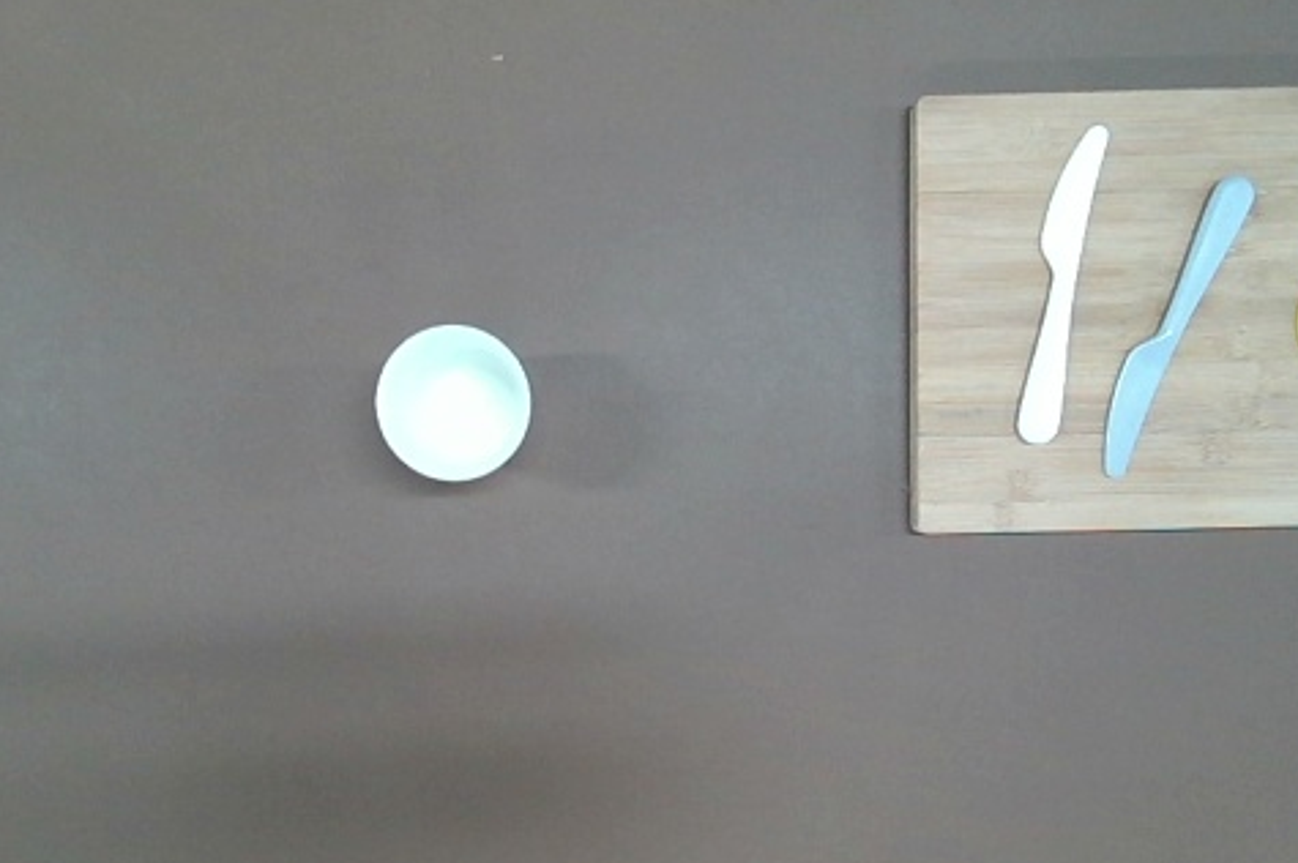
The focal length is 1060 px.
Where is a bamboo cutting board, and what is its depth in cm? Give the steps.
Location: (1255, 438)
Opposite edges: (1206, 92), (1213, 526)
Apparent size = √((1213 - 1206)² + (526 - 92)²) = 434 px
Real size ≈ 23.7 cm
Depth = focal length · real size / apparent size = 1060 · 23.7 / 434 = 57.9 cm
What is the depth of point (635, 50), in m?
0.583
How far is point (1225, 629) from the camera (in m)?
0.604
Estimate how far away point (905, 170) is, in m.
0.587
